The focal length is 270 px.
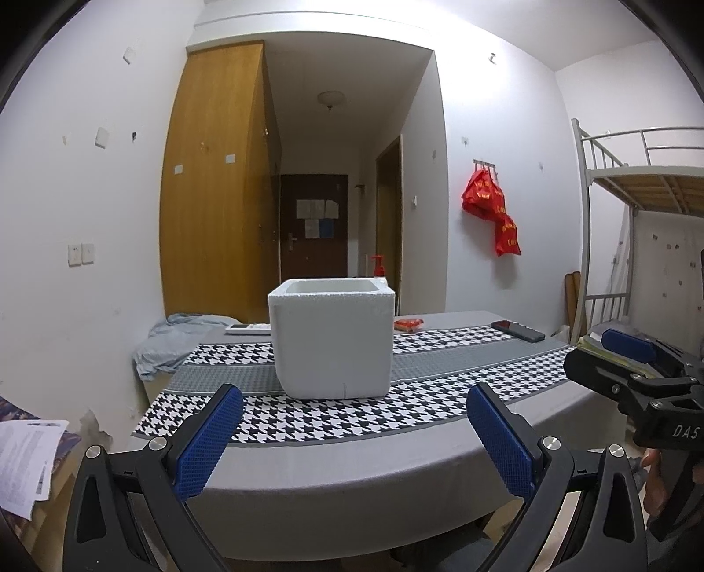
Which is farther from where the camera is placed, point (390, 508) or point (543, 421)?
point (543, 421)

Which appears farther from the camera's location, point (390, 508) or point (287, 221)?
point (287, 221)

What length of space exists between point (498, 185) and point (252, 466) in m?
2.072

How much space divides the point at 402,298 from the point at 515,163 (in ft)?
5.152

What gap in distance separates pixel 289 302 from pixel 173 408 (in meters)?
0.257

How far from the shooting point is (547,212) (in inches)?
68.80

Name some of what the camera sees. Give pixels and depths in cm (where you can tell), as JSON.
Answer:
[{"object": "crumpled pale blue cloth", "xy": [174, 337], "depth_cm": 125.3}, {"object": "bunk bed", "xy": [647, 190]}, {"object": "white foam box", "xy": [332, 341], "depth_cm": 37.3}, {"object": "grey table", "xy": [352, 467], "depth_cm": 26.0}, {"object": "small red packet", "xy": [408, 324], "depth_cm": 71.0}, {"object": "remote", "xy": [247, 329], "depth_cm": 67.9}]

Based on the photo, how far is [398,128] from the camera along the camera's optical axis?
7.284 ft

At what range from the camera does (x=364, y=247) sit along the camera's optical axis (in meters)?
3.774

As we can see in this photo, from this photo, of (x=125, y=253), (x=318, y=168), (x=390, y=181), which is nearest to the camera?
(x=125, y=253)

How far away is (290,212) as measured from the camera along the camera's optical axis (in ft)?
12.786

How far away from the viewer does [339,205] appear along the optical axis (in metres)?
4.010

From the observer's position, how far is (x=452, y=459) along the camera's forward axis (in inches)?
10.40

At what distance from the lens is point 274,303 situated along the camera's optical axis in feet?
1.161

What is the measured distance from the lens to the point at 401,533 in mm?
262

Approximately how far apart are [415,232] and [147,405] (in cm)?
226.9

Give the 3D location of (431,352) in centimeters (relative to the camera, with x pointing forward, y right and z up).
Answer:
(57.5, 17.0, -10.1)

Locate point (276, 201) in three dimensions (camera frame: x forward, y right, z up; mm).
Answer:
(3539, -1095, 1492)
